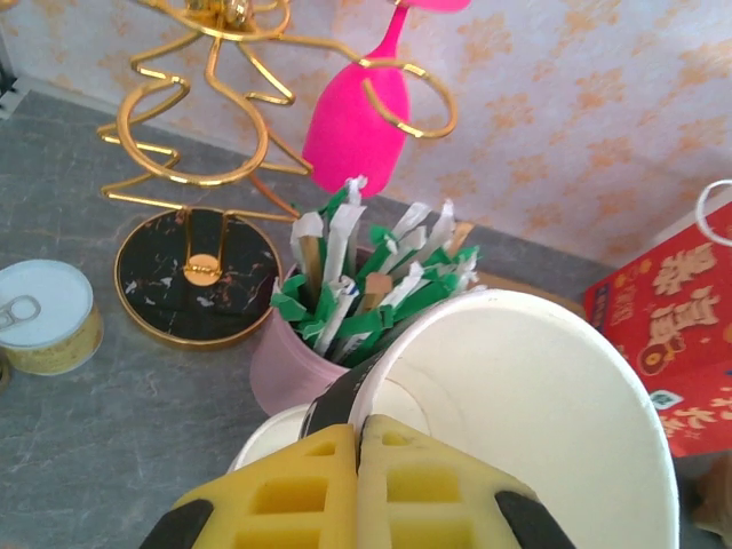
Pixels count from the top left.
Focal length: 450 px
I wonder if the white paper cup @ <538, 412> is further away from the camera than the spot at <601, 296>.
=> no
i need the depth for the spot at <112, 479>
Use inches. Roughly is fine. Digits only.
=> 14
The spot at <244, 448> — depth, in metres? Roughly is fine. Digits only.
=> 0.23
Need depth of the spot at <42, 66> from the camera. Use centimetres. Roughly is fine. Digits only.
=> 52
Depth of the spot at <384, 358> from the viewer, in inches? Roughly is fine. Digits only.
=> 4
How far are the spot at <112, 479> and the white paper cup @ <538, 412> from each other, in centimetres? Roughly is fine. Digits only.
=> 35
